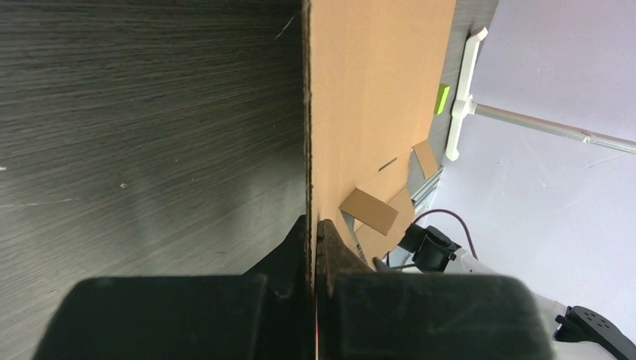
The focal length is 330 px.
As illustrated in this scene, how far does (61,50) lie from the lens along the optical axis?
14.5 cm

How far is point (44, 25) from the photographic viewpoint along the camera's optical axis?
13.7 cm

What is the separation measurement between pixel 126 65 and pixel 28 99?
0.04 metres

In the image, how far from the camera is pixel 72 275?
192 millimetres

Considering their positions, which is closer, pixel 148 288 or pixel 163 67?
pixel 148 288

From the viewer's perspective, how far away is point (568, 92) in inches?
27.35

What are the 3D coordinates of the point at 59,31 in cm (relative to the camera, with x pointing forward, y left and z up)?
(14.1, 11.4, 6.7)

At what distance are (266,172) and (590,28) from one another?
29.26 inches

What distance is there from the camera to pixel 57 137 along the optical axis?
15.7cm

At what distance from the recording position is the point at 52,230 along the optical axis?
173 mm

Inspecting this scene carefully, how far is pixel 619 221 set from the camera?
2.357 ft

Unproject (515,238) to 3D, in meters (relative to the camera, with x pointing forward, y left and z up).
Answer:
(0.875, -0.539, -0.154)

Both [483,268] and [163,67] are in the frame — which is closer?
[163,67]

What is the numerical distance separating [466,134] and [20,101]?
35.07 inches

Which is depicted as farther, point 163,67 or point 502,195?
point 502,195

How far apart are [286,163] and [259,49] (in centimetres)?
11.7

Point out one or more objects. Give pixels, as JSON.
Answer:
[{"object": "paper box", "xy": [375, 90]}]

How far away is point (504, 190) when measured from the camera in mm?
846
